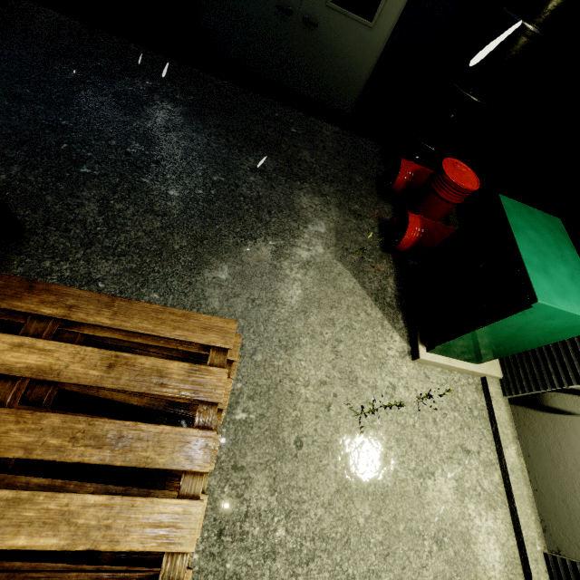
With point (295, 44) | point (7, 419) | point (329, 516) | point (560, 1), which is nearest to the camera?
point (7, 419)

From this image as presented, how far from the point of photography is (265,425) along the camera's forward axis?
275 cm

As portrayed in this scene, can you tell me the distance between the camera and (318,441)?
2830 mm

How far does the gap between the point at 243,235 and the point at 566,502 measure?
14.7 ft

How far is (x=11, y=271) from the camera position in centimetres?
267

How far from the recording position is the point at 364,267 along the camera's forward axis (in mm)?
4109

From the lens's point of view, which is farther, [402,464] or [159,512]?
[402,464]

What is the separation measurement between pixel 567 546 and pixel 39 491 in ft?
14.4

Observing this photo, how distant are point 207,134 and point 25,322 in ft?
12.6

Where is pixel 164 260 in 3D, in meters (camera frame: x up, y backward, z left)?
(0.33, -3.20, 1.39)

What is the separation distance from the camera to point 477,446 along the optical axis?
3.36 meters

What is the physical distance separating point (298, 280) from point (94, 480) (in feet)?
8.62

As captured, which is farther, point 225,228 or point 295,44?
point 295,44

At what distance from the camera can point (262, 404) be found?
2.83 m

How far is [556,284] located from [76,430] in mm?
3622

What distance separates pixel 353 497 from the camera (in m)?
2.70

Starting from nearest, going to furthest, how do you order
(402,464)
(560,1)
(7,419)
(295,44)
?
(7,419)
(402,464)
(560,1)
(295,44)

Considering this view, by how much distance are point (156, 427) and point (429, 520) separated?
9.58 feet

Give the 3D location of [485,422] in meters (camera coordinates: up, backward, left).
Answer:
(-1.62, -3.54, -2.38)

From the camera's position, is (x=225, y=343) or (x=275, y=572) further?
(x=275, y=572)

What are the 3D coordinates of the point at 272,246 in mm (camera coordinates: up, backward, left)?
(559, -3764, 229)

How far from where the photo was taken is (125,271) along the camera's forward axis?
3010 millimetres

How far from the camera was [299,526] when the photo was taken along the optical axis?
8.09ft
